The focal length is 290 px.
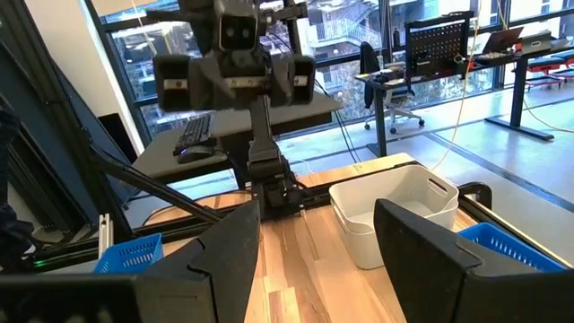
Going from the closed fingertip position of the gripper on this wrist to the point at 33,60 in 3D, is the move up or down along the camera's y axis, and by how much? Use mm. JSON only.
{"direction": "up", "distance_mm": 194}

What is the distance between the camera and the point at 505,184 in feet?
7.007

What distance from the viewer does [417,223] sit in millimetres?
82

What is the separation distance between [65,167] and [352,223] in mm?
2821

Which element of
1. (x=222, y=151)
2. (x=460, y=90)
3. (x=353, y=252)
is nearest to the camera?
(x=353, y=252)

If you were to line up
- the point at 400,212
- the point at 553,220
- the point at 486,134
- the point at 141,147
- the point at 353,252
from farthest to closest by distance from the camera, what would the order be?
1. the point at 141,147
2. the point at 486,134
3. the point at 553,220
4. the point at 353,252
5. the point at 400,212

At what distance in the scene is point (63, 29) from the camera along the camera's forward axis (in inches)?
109.36

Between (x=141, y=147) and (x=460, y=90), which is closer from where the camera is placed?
(x=141, y=147)

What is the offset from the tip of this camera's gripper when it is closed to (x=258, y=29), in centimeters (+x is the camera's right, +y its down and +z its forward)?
(-5.2, -17.9, 24.2)

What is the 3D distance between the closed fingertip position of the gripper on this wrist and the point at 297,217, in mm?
572

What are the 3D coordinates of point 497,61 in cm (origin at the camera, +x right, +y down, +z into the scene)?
(164.4, -80.2, 231.3)

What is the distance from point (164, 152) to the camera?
1102 mm

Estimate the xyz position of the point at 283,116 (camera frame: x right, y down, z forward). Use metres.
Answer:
(-0.032, -0.159, 1.025)

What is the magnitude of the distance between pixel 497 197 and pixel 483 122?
161.3cm

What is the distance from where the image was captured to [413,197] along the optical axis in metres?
0.622

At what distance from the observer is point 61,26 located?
2.771 m

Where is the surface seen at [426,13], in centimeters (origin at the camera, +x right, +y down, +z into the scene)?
(160.2, -176.7, 345.4)

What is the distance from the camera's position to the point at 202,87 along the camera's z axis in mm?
315

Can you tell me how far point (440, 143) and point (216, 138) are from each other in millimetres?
2672

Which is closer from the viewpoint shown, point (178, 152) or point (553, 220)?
point (178, 152)

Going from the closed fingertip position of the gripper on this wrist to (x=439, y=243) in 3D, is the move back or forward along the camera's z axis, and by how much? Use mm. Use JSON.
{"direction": "back", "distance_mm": 40}

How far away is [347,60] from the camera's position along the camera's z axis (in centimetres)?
349.5

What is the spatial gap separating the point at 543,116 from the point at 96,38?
4767 mm

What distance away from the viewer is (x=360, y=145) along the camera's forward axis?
3252 mm

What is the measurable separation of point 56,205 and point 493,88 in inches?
200.62

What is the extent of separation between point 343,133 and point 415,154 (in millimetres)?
924

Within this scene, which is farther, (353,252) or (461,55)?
(461,55)
